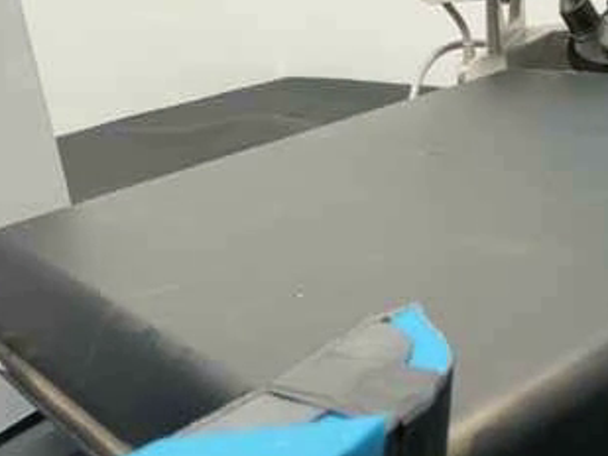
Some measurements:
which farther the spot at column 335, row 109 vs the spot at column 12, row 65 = spot at column 335, row 109
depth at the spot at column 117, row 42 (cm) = 113.6
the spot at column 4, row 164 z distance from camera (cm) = 39.0
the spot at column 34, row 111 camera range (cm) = 40.0
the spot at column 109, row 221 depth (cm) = 33.5
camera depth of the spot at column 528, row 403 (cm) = 16.0
